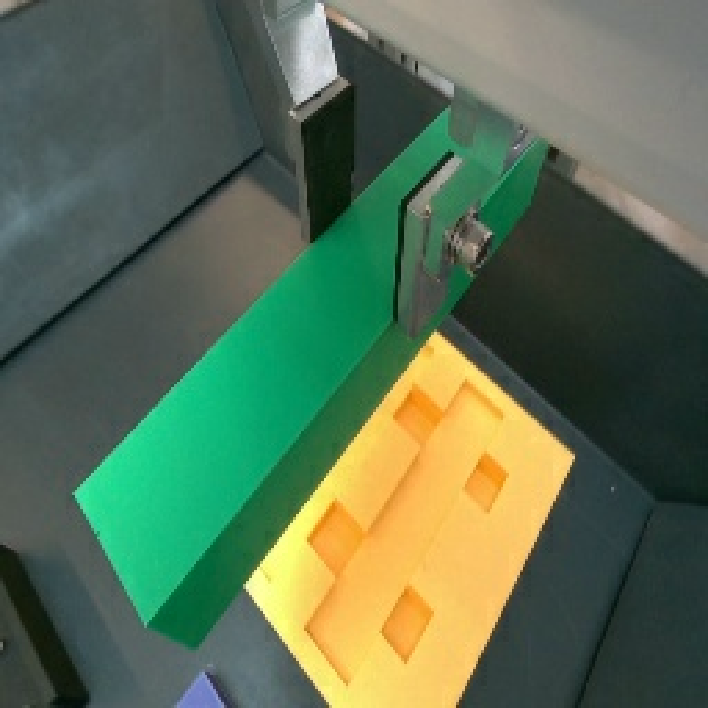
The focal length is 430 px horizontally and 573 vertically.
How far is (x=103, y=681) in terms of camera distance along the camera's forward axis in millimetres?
325

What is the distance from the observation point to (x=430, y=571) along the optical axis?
0.311m

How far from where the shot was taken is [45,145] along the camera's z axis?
44.8 centimetres

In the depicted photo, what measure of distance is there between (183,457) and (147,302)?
40.2 centimetres

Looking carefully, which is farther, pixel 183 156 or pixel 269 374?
pixel 183 156

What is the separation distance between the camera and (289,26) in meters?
0.116

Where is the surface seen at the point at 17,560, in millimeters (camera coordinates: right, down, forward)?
(-272, 128, 354)

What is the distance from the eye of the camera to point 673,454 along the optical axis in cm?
35.4

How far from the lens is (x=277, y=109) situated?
1.673 feet

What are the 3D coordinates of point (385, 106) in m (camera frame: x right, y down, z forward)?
(0.038, -0.176, 0.407)

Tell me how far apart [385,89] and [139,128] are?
0.292 metres

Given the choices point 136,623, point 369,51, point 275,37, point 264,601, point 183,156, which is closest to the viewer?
point 275,37

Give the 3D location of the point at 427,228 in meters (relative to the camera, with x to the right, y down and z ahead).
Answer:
(0.020, -0.023, 0.104)

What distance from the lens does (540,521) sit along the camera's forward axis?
0.326m

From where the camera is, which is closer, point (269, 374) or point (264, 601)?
point (269, 374)

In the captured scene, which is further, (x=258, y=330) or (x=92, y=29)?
(x=92, y=29)

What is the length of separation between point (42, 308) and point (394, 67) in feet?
1.307

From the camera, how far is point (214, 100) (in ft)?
1.758

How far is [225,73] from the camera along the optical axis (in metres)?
0.540

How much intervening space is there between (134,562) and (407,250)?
89 millimetres

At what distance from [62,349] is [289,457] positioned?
1.407 ft

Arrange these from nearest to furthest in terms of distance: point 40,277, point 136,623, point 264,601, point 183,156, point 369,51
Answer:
point 264,601 < point 136,623 < point 369,51 < point 40,277 < point 183,156

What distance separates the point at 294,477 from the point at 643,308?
0.980 ft
